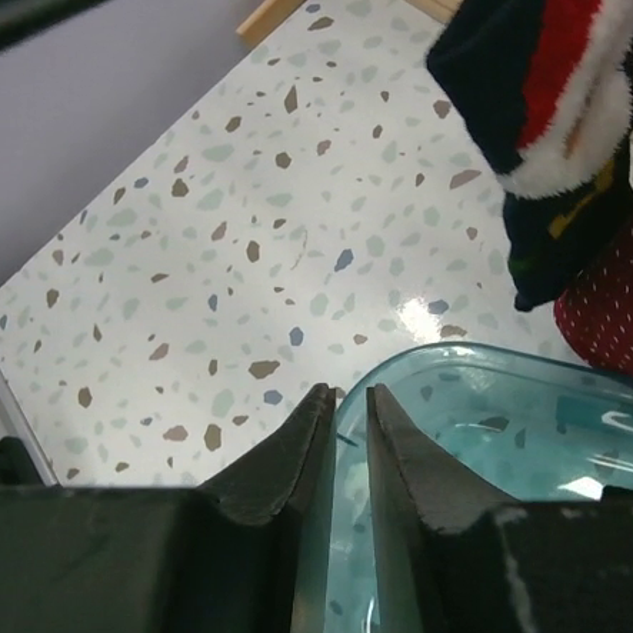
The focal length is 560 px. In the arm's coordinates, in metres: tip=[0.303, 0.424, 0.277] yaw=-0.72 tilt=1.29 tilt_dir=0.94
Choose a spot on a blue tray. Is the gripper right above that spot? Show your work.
Blue tray: at (550, 430)
Going straight down, the gripper lands at: (460, 498)
Offset right in the picture ≈ 0.063 m
Offset up in the picture ≈ 0.042 m
Picture right, in the arm's axes = (cos(yaw), sin(yaw)) = (cos(-0.72), sin(-0.72)) = (0.752, -0.659)
Picture up, in the arm's axes = (-sin(yaw), cos(yaw)) = (0.659, 0.752)
Move = offset right × picture right + offset up × picture up = 0.063 × (0.752, -0.659) + 0.042 × (0.659, 0.752) = (0.075, -0.010) m
New position = tip + move = (0.303, 0.424) + (0.075, -0.010) = (0.378, 0.414) m
Distance to move = √(0.075² + (-0.010)²) = 0.076 m
Lined up (within 0.02 m)? 0.076 ≥ 0.02, so no
